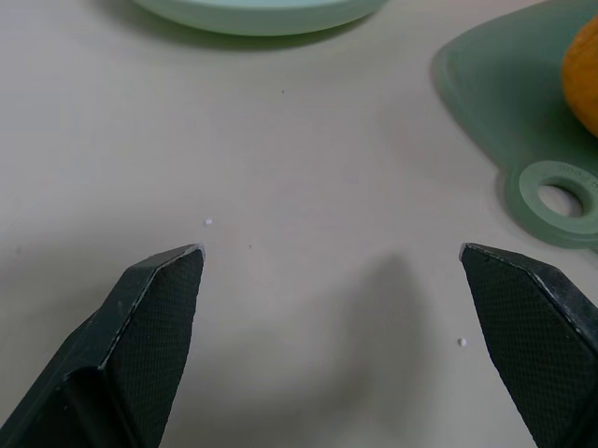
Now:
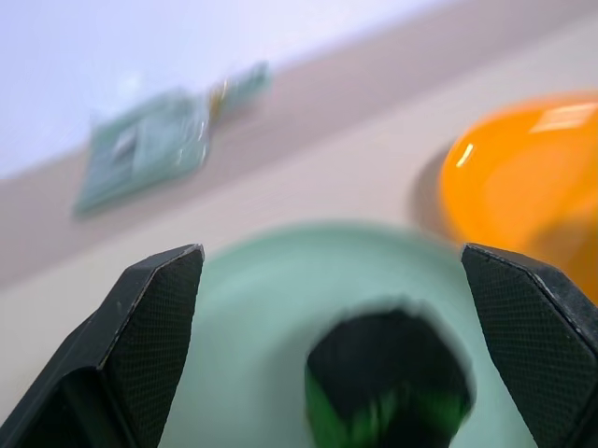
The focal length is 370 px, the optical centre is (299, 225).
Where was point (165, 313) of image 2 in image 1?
on the gripper
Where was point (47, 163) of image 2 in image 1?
out of view
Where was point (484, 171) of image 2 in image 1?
out of view
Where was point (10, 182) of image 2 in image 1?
out of view
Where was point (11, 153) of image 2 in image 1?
out of view
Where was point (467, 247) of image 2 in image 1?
on the gripper
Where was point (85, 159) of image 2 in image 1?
out of view
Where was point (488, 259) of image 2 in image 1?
on the gripper
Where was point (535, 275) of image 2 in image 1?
on the gripper
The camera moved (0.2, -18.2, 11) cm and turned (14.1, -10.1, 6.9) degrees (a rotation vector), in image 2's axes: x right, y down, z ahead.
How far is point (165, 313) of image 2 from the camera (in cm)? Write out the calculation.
Same point in image 1: it moves with the camera, so can't triangulate
Depth ≈ 7.6 cm
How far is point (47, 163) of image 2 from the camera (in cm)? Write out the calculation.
Same point in image 1: out of view, so can't triangulate
Depth ≈ 39.8 cm
